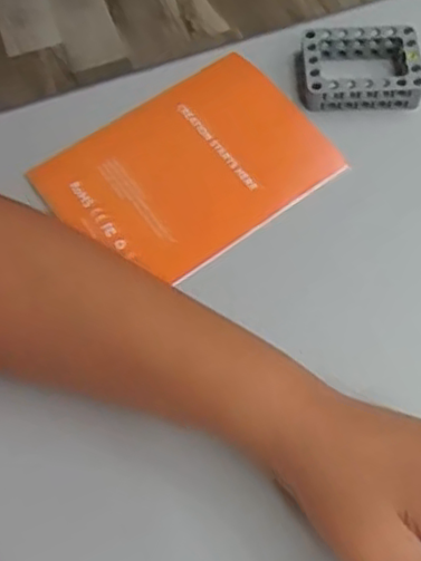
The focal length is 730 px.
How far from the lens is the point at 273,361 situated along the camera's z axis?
325 mm

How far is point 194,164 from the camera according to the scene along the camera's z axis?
0.41m

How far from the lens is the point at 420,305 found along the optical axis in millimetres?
453

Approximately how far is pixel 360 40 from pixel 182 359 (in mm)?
234

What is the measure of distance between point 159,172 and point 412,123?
0.16 metres

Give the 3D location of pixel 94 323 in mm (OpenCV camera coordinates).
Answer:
(-52, 19, 334)

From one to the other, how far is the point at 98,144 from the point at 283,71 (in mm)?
123

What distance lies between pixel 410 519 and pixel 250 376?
0.08 metres

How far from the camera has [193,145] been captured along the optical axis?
16.45 inches

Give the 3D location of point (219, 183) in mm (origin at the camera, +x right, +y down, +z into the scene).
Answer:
(5, -56, 409)

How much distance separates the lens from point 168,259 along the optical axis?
397mm

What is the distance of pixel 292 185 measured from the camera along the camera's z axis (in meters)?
0.40

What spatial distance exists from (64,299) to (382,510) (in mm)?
160

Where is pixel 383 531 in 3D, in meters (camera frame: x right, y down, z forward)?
(0.065, 0.093, 0.279)

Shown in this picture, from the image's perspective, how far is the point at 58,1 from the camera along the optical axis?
1280mm

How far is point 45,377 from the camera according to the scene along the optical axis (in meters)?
0.35

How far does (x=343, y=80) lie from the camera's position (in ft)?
1.37
